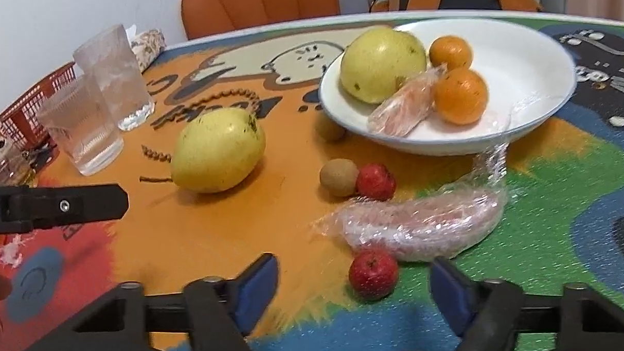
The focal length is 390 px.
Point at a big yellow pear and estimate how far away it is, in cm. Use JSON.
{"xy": [217, 150], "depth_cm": 26.0}
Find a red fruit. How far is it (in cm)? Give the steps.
Position in the image: (376, 181)
Opposite edges: (357, 177), (395, 187)
Size in pixels = sqrt((395 - 357)^2 + (187 - 177)^2) = 39 px
Actual size ≈ 2.5 cm
Distance from the camera = focal length * actual size / size in pixels = 390 * 2.5 / 39 = 25.0 cm
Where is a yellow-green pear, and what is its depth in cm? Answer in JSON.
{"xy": [381, 65], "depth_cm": 28.6}
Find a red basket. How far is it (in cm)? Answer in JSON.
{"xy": [34, 100], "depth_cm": 52.0}
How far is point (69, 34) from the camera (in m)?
0.70
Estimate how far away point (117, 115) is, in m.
0.42
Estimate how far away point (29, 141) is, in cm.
48.9
